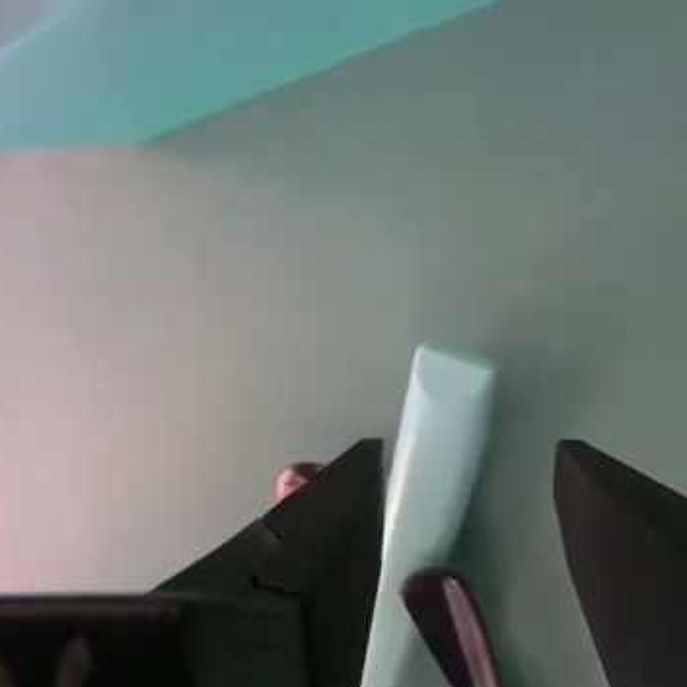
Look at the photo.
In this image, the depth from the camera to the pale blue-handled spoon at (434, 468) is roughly 15 cm.
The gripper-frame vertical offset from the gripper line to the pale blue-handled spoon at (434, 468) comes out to 2 cm down.
